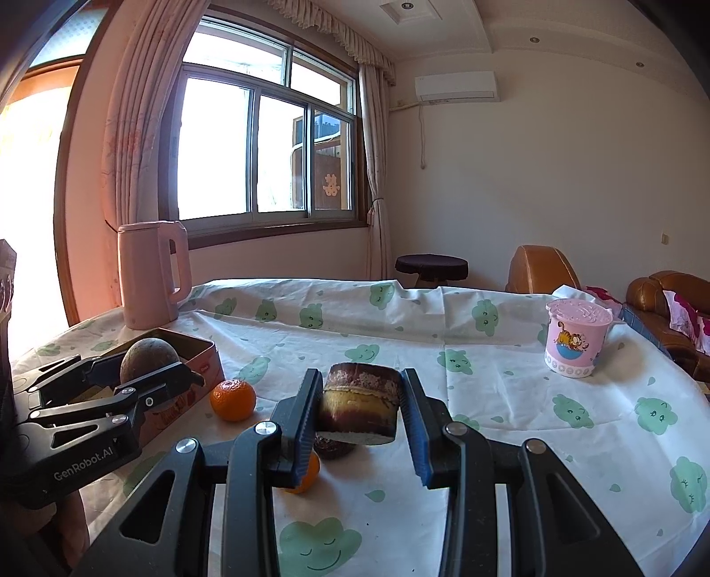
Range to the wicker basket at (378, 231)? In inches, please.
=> Can't see any wicker basket
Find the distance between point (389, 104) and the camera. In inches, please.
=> 85.8
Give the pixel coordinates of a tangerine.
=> (233, 399)
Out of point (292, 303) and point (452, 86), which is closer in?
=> point (292, 303)
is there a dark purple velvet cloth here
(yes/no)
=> No
